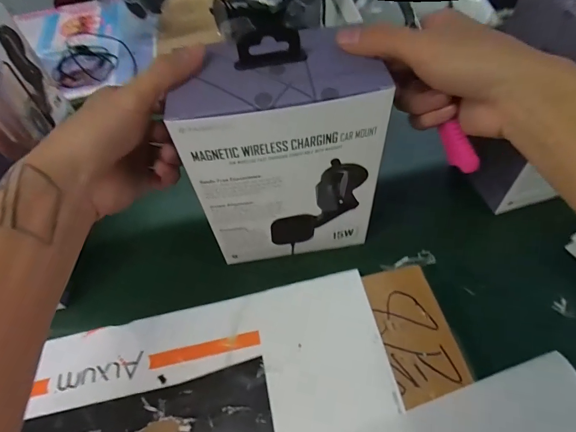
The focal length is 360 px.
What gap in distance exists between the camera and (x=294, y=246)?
1.247 feet

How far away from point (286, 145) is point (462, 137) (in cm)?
13.4

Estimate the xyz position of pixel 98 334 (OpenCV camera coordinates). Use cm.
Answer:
(-17.9, 11.2, 34.2)

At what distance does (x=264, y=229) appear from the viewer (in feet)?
1.119

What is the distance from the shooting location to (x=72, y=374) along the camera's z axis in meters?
0.322

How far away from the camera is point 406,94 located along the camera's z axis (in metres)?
0.274

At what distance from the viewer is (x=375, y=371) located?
30.4cm

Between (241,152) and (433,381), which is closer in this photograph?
(241,152)

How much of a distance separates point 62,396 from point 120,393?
0.171 feet

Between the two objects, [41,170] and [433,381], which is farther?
[433,381]

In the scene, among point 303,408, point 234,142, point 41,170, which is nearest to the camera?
point 41,170

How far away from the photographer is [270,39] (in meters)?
0.242

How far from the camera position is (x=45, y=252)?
208 mm

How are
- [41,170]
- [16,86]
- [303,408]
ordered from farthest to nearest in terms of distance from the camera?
1. [16,86]
2. [303,408]
3. [41,170]

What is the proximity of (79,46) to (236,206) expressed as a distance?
0.548 m

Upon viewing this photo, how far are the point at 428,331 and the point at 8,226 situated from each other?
0.319m

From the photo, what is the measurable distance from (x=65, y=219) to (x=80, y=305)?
213mm

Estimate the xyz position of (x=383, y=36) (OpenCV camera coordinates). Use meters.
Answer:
(0.063, -0.117, 0.237)

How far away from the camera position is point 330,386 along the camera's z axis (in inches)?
11.82

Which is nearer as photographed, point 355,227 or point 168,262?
point 355,227

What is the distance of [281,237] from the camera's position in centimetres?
35.6

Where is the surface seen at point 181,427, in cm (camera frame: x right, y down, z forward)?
(-8.7, 17.2, 29.5)

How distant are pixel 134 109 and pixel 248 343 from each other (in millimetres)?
216
